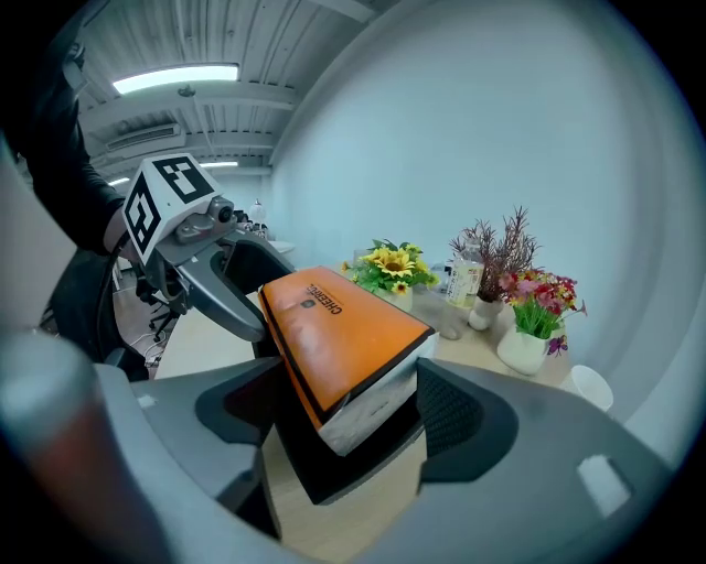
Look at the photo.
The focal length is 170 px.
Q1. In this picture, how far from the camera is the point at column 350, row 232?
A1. 140.3 centimeters

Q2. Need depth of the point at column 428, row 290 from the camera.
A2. 57.7 centimeters

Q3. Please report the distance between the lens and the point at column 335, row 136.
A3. 130.6 centimeters

